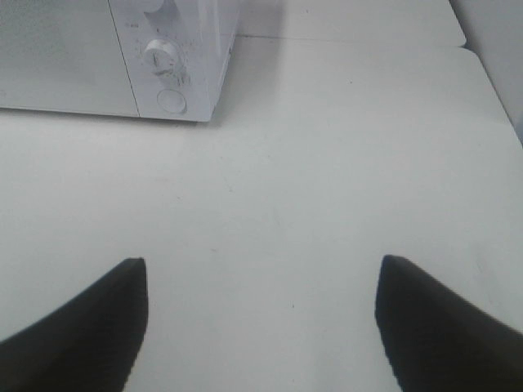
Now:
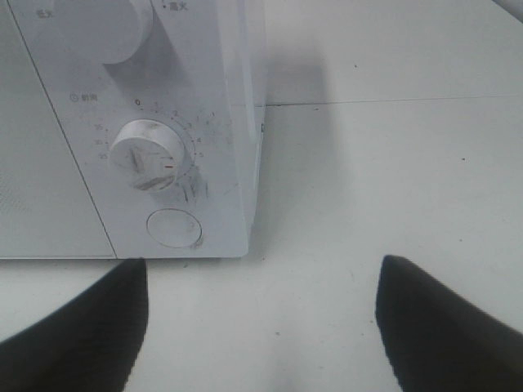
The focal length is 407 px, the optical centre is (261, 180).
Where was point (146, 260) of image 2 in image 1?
[156, 119]
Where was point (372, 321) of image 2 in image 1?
[270, 156]
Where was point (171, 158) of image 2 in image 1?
[172, 60]
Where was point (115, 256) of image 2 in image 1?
[139, 115]
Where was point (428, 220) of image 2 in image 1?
[317, 114]
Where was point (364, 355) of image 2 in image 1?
[262, 169]
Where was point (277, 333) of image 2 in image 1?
[221, 158]
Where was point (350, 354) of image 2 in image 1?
[255, 168]
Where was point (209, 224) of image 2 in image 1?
[190, 100]
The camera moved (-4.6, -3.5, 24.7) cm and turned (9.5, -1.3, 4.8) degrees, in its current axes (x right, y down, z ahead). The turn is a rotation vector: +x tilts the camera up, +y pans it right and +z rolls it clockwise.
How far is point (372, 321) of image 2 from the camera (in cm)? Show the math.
In image 1: (270, 156)
Lens distortion: small
Corrected for the turn = (270, 156) rotated by (-9.5, 1.3, -4.8) degrees = (280, 223)
Disparity in y = 223 - 321 = -98 px
Pixels from centre = 223 - 180 = 43 px
Depth = (focal length * move down - pixels from centre * move ahead) / disparity = (407 * (-3.5) - 43 * 24.7) / (-98) = (-1424.5 - 1062.1) / (-98) = -2486.6 / (-98) = 25.4 cm
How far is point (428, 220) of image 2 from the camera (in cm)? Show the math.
In image 1: (317, 114)
Lens distortion: small
Corrected for the turn = (317, 114) rotated by (-9.5, 1.3, -4.8) degrees = (323, 177)
Disparity in x = 323 - 428 = -105 px
Pixels from centre = 323 - 261 = 62 px
Depth = (focal length * move right - pixels from centre * move ahead) / disparity = (407 * (-4.6) - 62 * 24.7) / (-105) = (-1872.2 - 1531.4) / (-105) = -3403.6 / (-105) = 32.4 cm
